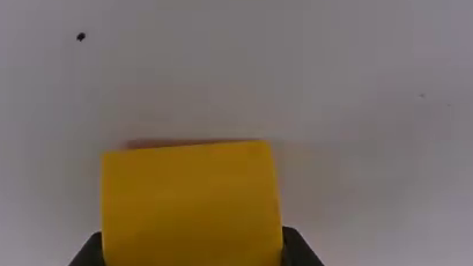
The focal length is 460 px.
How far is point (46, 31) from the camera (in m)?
0.074
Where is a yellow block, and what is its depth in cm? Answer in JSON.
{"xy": [190, 212], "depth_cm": 8.0}
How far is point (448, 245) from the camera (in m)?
0.103
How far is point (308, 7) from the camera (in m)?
0.070
